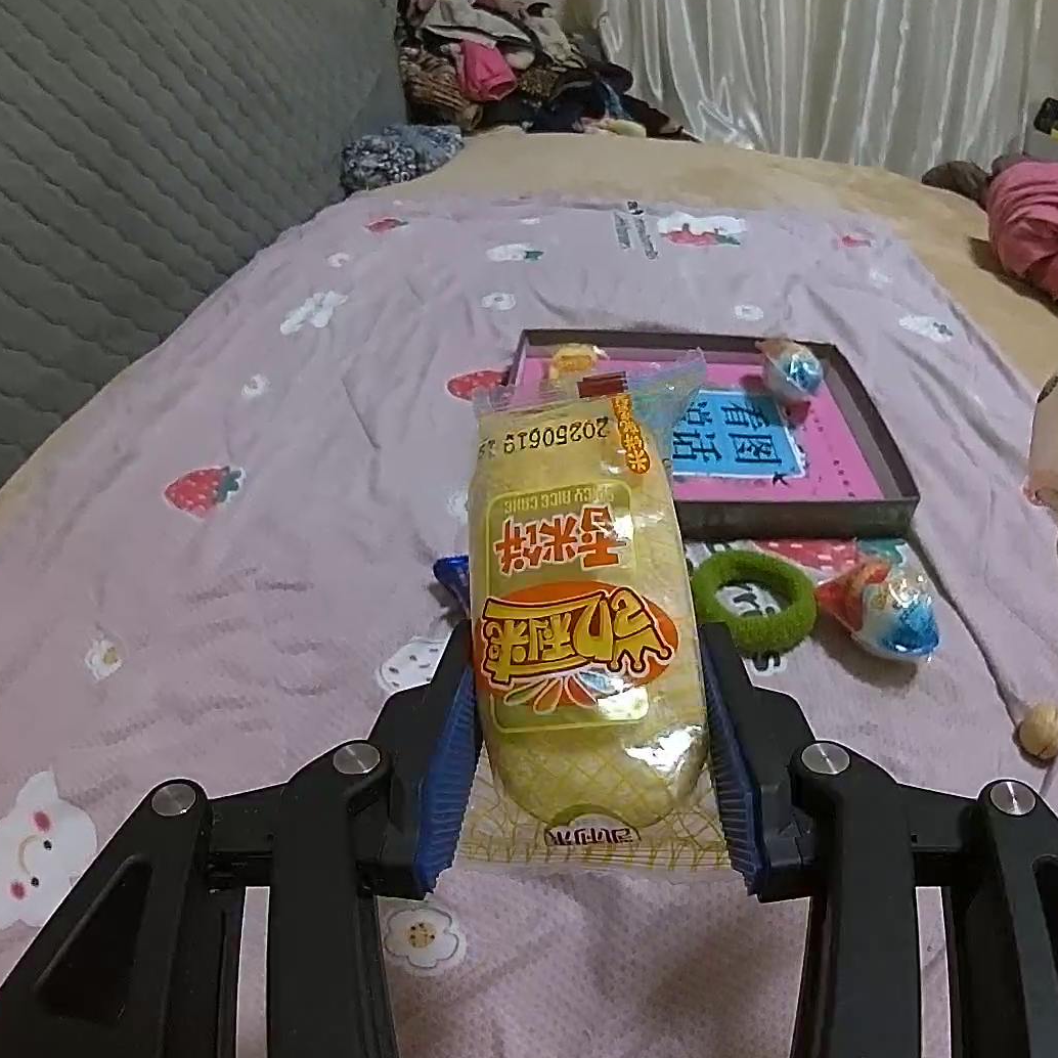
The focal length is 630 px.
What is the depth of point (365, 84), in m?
1.234
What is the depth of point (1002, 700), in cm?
30.8
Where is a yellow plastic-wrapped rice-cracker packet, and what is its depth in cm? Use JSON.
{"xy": [593, 773], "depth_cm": 9.2}
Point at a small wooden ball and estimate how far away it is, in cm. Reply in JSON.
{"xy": [1048, 726], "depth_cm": 27.3}
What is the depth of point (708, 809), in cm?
9.4
